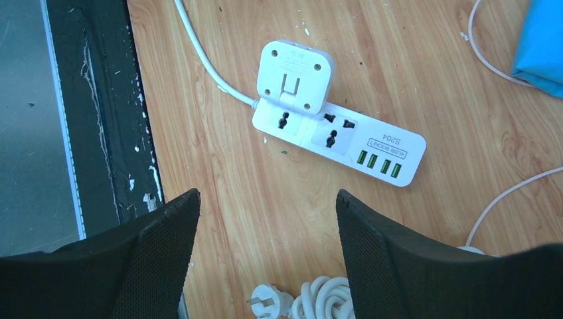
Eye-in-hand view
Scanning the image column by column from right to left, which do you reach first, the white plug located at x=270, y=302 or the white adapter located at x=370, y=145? the white adapter
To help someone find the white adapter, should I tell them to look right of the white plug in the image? yes
